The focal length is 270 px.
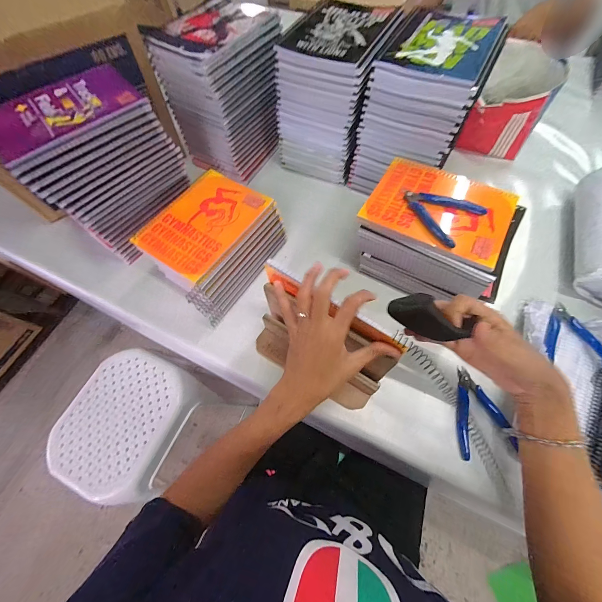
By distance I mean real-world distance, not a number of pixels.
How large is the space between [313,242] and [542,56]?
0.622m

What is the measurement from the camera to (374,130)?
0.477 meters

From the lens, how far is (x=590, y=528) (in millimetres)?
264

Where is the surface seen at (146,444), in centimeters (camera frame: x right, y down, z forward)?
(-34.8, 32.3, 61.4)

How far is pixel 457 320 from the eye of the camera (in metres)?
0.283

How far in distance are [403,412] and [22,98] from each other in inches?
28.01

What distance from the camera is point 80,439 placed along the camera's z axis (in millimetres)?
615

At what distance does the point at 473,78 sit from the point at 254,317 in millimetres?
464

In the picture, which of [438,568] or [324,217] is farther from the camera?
[438,568]

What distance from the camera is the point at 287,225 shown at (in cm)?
57.3

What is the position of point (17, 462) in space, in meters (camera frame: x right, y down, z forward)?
(-1.062, 0.607, 1.019)

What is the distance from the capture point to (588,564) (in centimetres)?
25.7

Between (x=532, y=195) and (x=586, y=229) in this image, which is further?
(x=532, y=195)

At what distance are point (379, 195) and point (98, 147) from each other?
0.416m

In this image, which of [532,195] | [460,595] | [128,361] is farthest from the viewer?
[460,595]

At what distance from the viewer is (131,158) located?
0.429m

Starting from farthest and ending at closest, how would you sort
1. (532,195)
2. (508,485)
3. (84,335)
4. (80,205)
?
1. (84,335)
2. (532,195)
3. (80,205)
4. (508,485)

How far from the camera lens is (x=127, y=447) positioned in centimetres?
60.9

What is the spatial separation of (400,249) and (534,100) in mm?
407

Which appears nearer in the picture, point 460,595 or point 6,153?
point 6,153

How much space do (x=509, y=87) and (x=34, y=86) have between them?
0.915 m

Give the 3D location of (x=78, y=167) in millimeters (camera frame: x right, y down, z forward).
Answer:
(-313, -188, 382)

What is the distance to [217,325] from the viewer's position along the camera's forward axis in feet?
1.561
